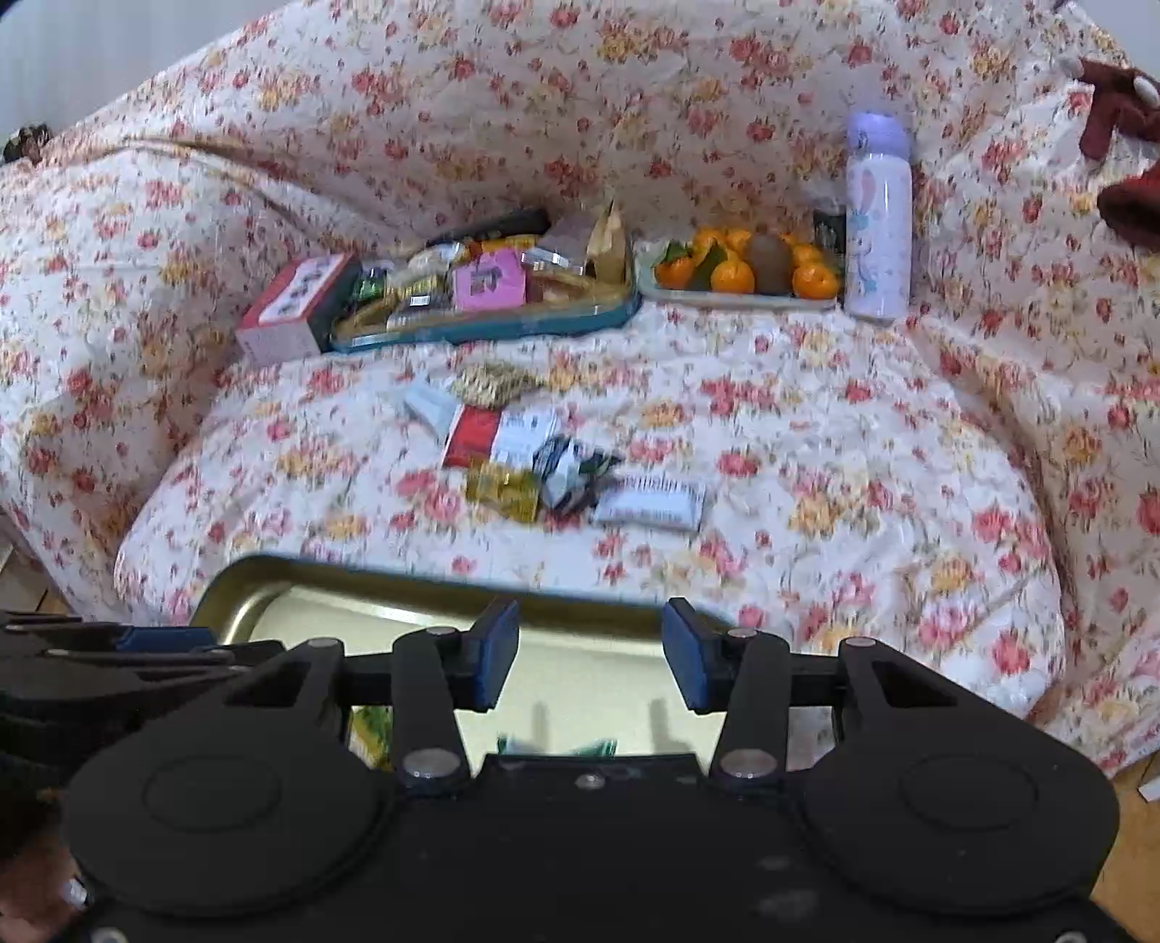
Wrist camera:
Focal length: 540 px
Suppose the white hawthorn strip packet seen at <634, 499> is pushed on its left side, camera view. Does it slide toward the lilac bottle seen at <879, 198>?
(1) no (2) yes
2

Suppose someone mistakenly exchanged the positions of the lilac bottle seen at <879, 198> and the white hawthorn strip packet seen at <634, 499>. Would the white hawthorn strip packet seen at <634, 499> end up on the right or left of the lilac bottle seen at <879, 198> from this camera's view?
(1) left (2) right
2

